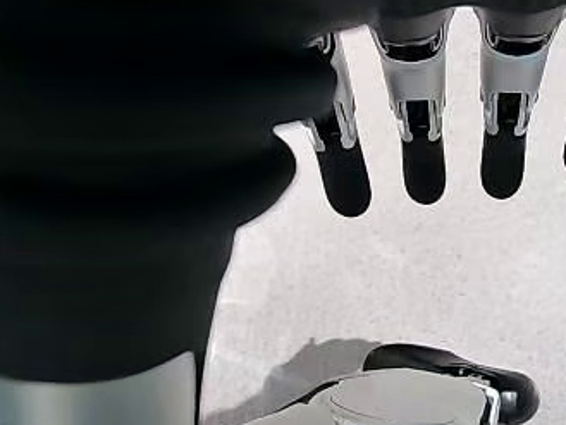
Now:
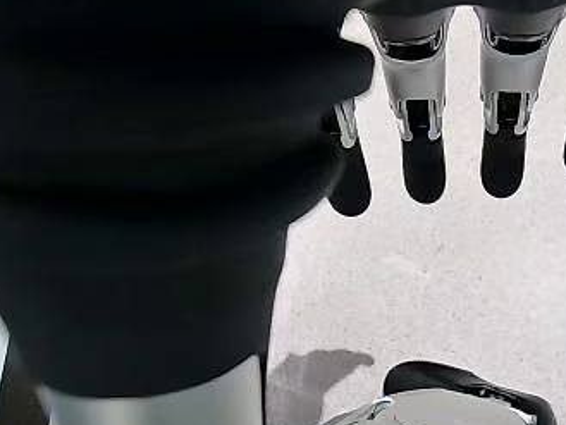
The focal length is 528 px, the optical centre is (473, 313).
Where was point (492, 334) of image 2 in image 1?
[472, 313]
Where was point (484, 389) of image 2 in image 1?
[463, 368]
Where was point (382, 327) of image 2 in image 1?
[360, 309]
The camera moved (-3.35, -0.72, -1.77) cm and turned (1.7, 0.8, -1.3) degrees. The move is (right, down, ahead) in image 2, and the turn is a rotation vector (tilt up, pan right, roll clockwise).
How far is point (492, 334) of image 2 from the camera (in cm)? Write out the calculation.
In image 1: (472, 313)
Lens distortion: small
Corrected for the turn = (472, 313) rotated by (-1.7, -0.8, 1.3) degrees = (464, 329)
Shift in x = 464 - 492 = -28 px
Pixels from centre = 464 - 473 = -9 px
Depth = (focal length * move right - pixels from centre * move ahead) / shift = (528 * (-3.35) - (-9) * (-1.77)) / (-28) = (-1768.8 - 15.93) / (-28) = -1784.73 / (-28) = 63.7 cm
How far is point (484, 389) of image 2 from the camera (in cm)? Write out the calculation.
In image 1: (463, 368)
Lens distortion: small
Corrected for the turn = (463, 368) rotated by (-1.7, -0.8, 1.3) degrees = (454, 384)
Shift in x = 454 - 484 = -30 px
Pixels from centre = 454 - 473 = -19 px
Depth = (focal length * move right - pixels from centre * move ahead) / shift = (528 * (-3.35) - (-19) * (-1.77)) / (-30) = (-1768.8 - 33.63) / (-30) = -1802.43 / (-30) = 60.1 cm
